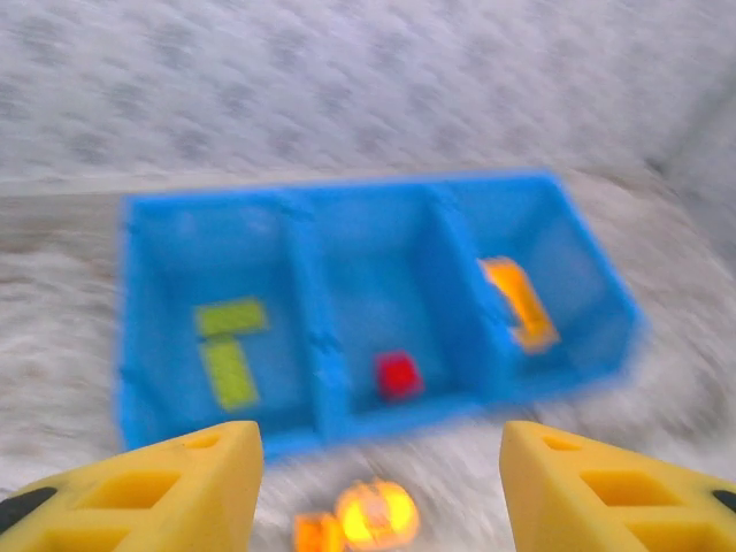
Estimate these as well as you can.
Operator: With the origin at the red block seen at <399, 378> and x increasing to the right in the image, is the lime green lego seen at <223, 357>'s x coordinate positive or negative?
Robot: Negative.
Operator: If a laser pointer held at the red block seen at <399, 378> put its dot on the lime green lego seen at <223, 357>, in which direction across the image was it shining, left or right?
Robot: Left.
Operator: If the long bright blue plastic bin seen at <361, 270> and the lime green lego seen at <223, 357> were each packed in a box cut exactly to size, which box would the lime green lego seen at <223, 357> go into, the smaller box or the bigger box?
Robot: The smaller box.
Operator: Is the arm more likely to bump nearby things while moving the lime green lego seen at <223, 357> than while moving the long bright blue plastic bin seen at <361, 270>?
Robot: No.
